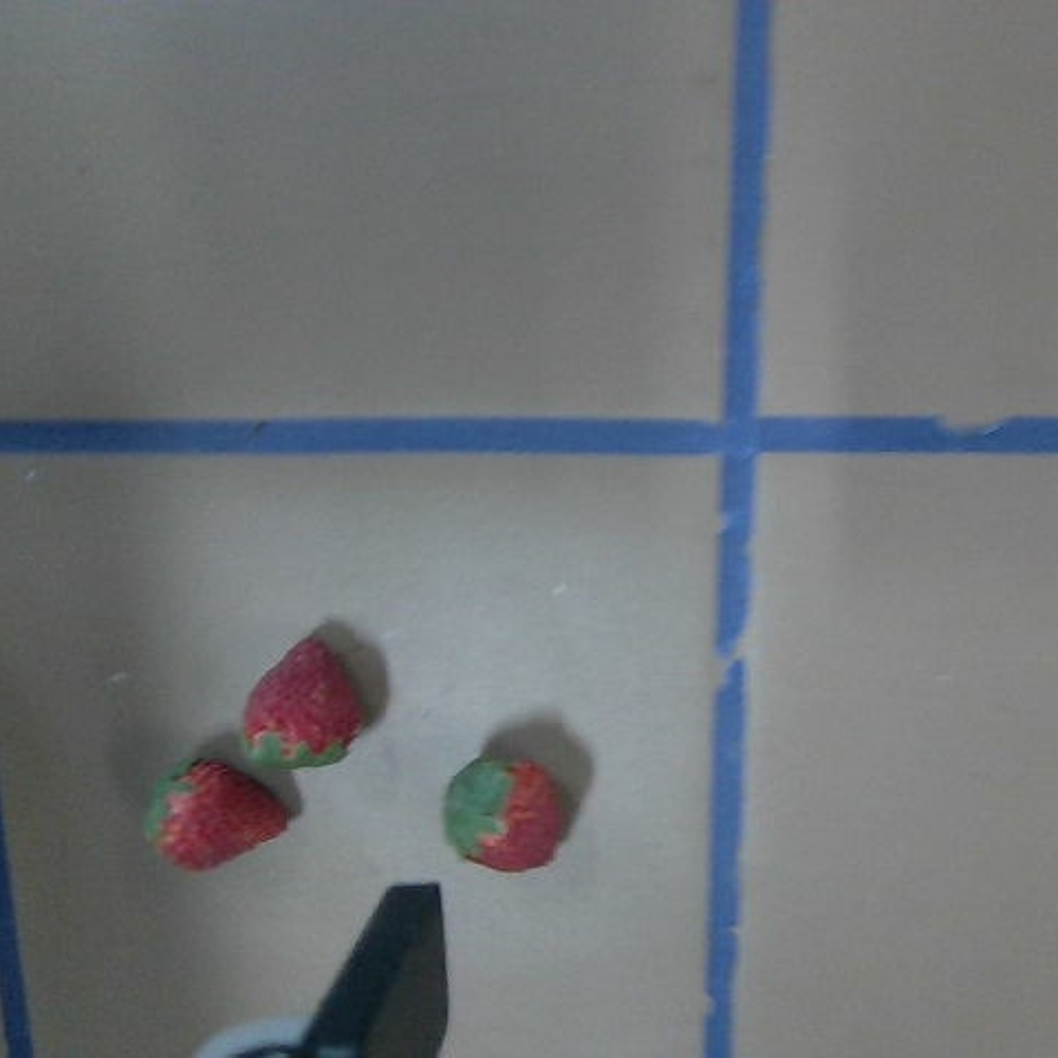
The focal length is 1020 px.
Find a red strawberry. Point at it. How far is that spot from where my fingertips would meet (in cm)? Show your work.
Where the fingertips would meet: at (748, 900), depth ~ 16.0 cm
Red strawberry: at (210, 814), depth ~ 29.1 cm
Forward = object depth - fingertip depth = 29.1 - 16.0 = 13.1 cm
Right of the fingertips ~ -14.3 cm
Down from the fingertips ~ 2.3 cm
Total distance = sqrt(forward**2 + right**2 + down**2) = sqrt(13.1**2 + (-14.3)**2 + 2.3**2) = 19.5 cm
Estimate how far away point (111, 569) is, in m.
0.305
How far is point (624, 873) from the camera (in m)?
0.305
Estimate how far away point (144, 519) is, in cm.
30.1
